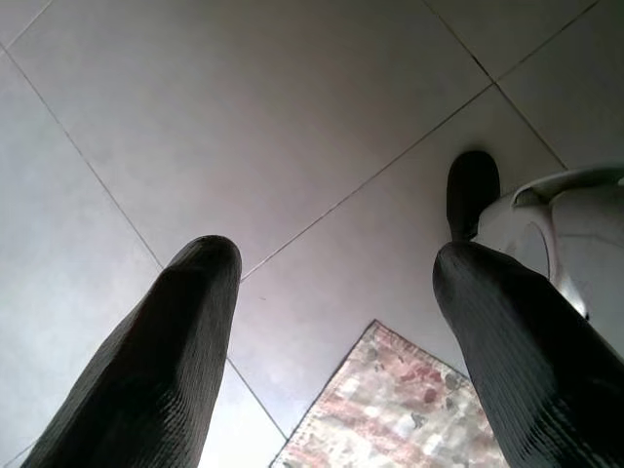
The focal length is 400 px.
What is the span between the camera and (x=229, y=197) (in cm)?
67.0

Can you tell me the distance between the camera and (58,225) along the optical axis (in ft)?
2.399

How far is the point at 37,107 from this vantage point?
2.347 ft

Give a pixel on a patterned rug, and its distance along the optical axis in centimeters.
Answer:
(390,410), 64.9 centimeters

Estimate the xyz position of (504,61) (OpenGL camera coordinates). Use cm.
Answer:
(27.1, 24.8, -57.1)

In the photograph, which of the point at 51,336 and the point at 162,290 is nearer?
the point at 162,290

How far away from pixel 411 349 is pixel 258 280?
0.897 feet

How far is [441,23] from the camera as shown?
0.581 meters

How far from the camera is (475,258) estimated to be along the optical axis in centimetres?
8.5

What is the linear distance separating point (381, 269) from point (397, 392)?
7.93 inches

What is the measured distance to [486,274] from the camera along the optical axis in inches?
3.07

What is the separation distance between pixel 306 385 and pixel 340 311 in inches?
5.56

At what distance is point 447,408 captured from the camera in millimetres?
634

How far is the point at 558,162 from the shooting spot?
0.570 metres

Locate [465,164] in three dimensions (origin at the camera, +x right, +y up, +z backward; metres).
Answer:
(0.221, 0.104, -0.590)

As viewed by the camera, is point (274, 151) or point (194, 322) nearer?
point (194, 322)

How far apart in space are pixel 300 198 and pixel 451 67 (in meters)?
0.297
